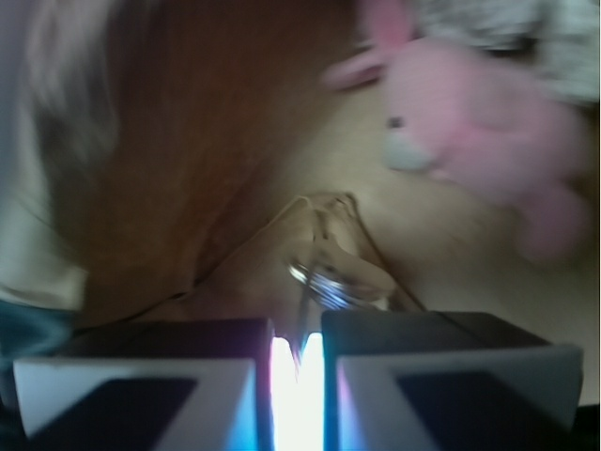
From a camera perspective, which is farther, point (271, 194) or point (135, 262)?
point (271, 194)

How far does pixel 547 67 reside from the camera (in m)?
0.066

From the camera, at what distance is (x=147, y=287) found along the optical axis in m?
0.130

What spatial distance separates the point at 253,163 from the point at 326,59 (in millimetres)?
52

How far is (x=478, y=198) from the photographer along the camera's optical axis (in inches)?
4.40

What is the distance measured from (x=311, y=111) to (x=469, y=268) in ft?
0.289

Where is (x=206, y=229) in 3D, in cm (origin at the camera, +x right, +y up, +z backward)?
(-4.0, 0.0, -15.5)

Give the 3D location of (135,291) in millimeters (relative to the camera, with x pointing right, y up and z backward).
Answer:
(-61, -25, -124)

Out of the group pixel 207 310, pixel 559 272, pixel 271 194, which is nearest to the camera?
pixel 559 272

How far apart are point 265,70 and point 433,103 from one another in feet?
0.195

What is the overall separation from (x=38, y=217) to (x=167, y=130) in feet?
0.165

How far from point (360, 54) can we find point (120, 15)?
7.8 centimetres

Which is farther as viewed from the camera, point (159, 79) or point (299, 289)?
point (299, 289)

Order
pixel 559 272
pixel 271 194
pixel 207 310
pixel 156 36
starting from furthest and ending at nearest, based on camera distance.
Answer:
pixel 207 310
pixel 271 194
pixel 559 272
pixel 156 36

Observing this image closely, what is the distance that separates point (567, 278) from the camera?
102 mm

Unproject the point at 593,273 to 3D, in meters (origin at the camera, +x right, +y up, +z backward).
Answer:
(0.108, -0.015, -0.097)

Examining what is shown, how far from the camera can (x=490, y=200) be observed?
9.4 cm

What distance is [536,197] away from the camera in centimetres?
7.9

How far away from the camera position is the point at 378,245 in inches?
5.13

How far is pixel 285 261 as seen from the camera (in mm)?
150

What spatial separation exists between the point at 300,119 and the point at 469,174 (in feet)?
0.227

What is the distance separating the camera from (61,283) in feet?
0.221
